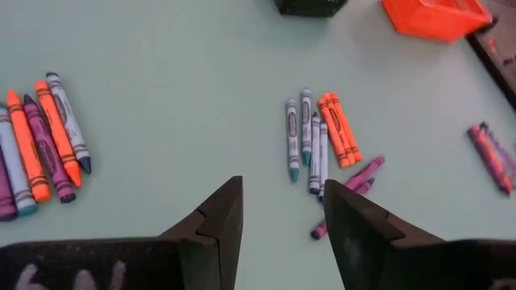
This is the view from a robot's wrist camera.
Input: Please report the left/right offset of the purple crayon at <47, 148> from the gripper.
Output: Left by 0.161 m
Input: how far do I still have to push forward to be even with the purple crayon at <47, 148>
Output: Roughly 0.072 m
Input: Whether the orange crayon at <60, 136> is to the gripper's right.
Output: No
